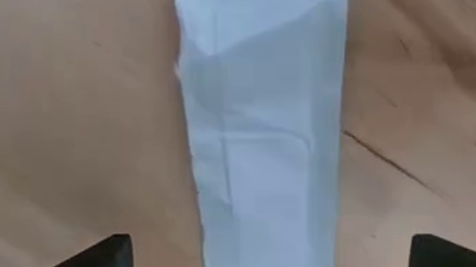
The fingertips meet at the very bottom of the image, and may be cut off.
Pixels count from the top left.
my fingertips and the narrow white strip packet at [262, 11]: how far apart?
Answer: 0.056m
